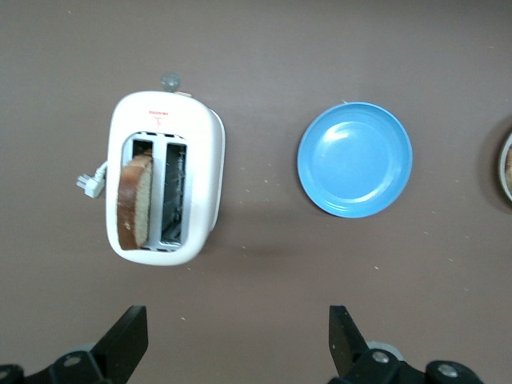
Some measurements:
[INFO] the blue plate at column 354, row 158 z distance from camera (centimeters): 55.0
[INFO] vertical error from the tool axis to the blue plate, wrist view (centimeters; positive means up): 9.4
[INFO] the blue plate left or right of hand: right
